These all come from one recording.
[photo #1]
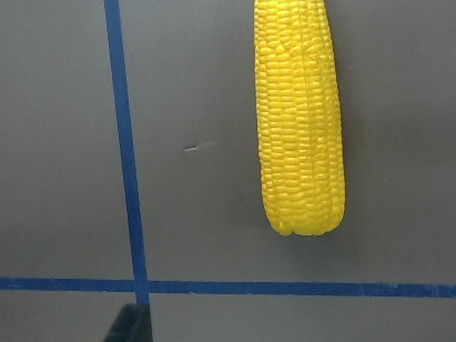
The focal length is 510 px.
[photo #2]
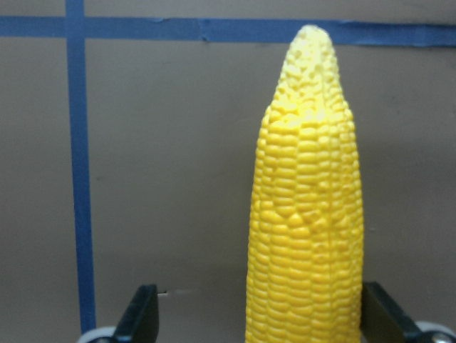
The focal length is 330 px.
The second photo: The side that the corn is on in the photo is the right.
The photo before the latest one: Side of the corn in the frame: right.
